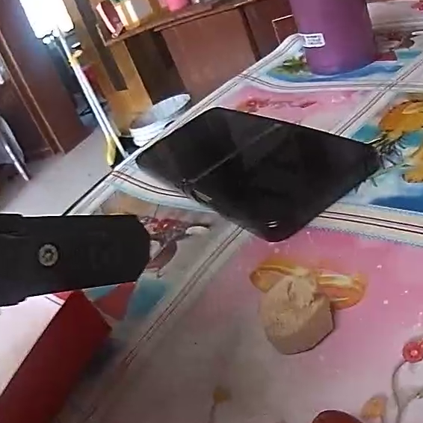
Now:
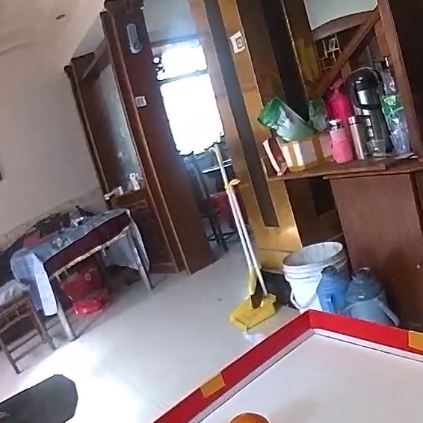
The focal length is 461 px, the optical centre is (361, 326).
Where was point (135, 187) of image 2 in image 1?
[0, 81]
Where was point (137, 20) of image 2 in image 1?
out of view
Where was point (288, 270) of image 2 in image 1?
[136, 133]
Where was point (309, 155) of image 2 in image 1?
[143, 9]
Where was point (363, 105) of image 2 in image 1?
out of view
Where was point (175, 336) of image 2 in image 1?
hidden
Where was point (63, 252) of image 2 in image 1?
out of view
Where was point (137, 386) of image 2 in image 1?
hidden
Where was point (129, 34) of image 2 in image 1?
out of view
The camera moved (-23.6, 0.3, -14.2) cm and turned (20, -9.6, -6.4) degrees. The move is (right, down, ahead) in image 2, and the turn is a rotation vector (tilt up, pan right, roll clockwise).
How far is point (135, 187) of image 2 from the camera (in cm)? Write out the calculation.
Match in image 1: (0, 81)
Lens distortion: too large to triangulate
Depth by eye ≈ 370.7 cm
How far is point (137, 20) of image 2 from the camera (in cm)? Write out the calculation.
Match in image 1: out of view, so can't triangulate
Depth by eye ≈ 279.7 cm
